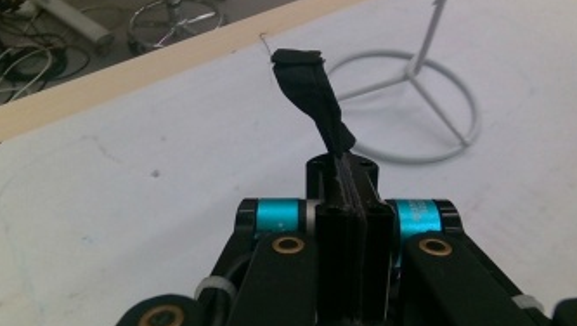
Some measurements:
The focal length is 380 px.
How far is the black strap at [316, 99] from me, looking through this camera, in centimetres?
11.9cm or so.
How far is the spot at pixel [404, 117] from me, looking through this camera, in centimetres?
30.5cm or so.
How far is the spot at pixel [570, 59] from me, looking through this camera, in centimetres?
35.7cm or so.
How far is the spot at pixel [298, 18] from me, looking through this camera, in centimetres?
43.3cm or so.
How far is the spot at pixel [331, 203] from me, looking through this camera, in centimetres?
8.8cm or so.
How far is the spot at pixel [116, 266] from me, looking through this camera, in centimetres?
22.4cm or so.
